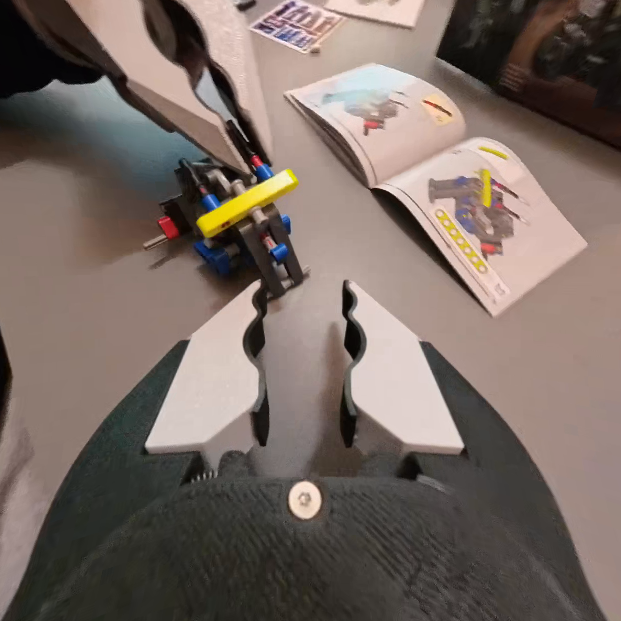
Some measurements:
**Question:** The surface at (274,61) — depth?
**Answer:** 27.9 cm

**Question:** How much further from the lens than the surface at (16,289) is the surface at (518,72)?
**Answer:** 7.2 cm

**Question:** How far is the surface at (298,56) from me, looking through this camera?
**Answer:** 28.3 cm

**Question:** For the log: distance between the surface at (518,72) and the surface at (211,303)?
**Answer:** 33.4 cm

